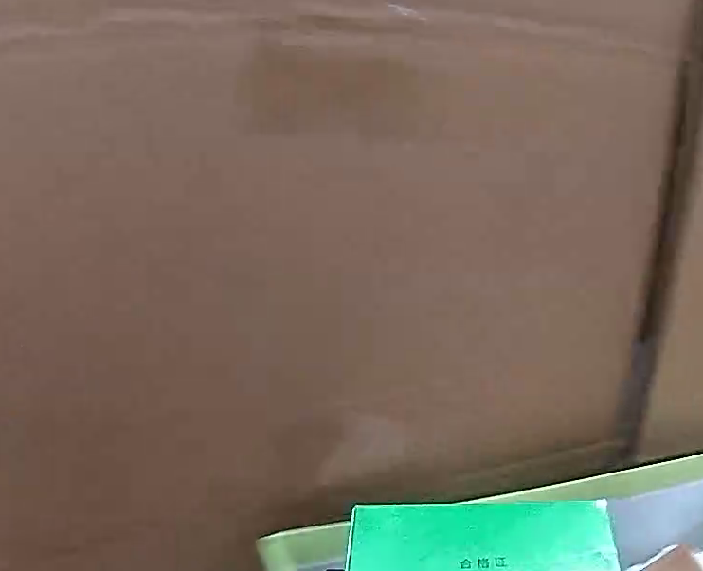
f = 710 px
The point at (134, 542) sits 29 centimeters from the camera.
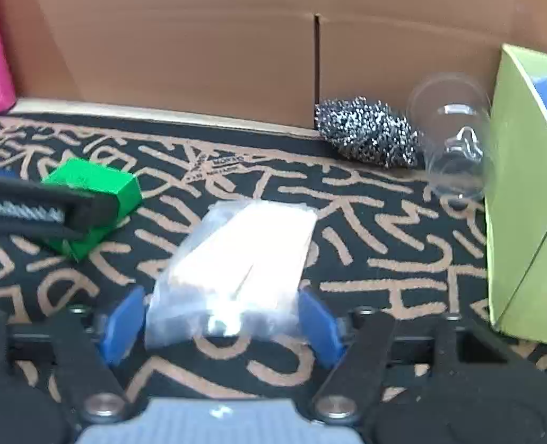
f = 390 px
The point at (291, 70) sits 28 centimeters from the camera.
